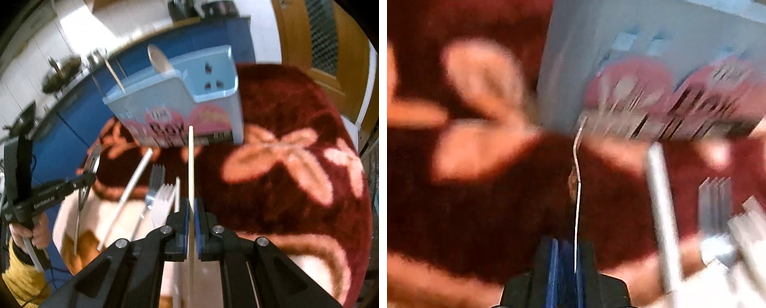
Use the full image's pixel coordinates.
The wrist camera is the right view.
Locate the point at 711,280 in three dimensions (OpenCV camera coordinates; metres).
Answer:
(0.076, 0.071, 0.176)

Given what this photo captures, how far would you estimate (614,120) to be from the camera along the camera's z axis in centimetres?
21.5

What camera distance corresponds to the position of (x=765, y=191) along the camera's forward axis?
0.754 feet

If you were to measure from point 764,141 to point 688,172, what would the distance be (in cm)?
10.4

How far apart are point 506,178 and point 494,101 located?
0.250ft

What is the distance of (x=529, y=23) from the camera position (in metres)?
0.28

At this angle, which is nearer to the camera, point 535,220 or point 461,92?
point 535,220

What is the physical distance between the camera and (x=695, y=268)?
0.586 ft

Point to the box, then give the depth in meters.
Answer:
(668, 36), 0.167 meters

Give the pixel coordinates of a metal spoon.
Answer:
(577, 188)

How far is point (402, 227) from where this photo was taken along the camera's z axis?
0.491ft

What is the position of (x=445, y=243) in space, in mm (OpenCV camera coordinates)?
(-61, 42, 152)

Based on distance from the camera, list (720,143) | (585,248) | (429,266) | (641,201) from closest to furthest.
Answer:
1. (585,248)
2. (429,266)
3. (641,201)
4. (720,143)

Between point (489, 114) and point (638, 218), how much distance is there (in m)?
0.12

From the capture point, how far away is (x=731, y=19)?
0.16m

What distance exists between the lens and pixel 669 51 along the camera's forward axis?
17.5 cm

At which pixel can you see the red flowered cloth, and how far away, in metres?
(396, 200), 0.157 metres

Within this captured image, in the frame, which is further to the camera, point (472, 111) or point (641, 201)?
point (472, 111)

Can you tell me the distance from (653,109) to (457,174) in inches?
4.79

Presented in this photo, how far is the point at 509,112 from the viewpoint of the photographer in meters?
0.23
